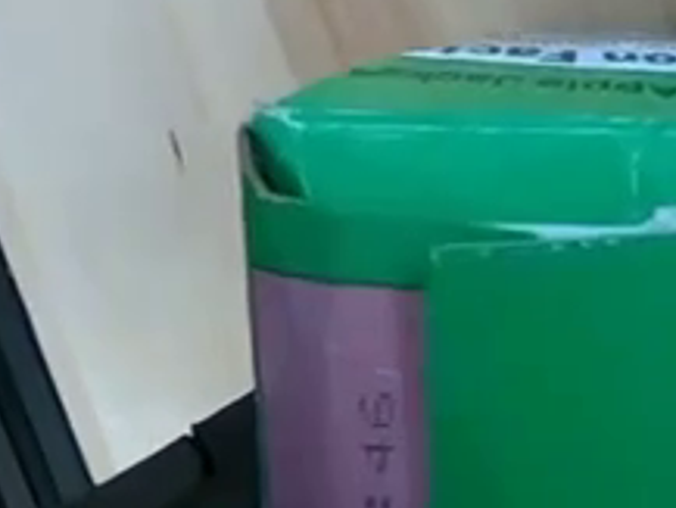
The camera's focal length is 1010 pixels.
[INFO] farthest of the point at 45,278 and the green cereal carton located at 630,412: The point at 45,278.
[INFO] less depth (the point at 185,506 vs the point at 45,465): The point at 185,506.
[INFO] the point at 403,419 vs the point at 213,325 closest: The point at 403,419.
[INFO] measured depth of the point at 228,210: 19.6 centimeters.
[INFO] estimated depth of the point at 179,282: 20.4 centimeters.
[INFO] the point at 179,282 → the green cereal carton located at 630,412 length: 15.3 centimeters.
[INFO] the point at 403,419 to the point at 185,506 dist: 1.7 centimeters.
